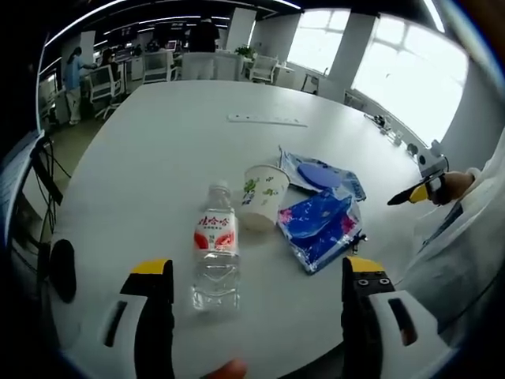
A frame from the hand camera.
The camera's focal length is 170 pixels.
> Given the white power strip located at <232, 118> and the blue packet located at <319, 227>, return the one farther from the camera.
The more distant is the white power strip.
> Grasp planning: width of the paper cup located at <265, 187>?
Probably around 5.1 centimetres.
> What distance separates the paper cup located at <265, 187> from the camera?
Depth: 22.4 centimetres.
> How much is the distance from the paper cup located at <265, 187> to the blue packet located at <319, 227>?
That's roughly 9.9 centimetres.
